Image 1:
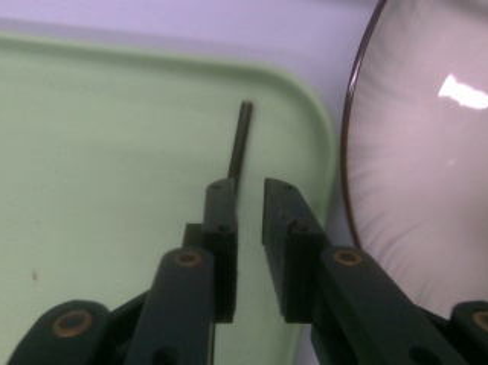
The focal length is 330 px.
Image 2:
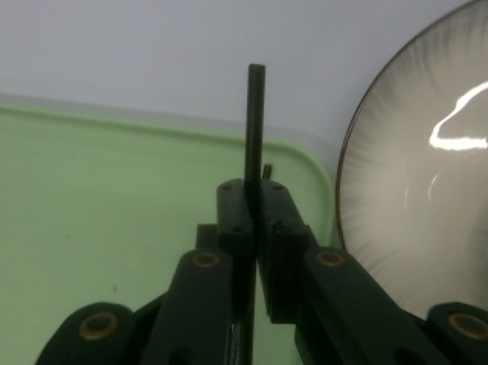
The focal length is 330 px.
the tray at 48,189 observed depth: 219 mm
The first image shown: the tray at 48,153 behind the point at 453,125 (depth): 27 mm
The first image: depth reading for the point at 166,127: 138 mm
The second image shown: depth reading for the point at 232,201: 94 mm
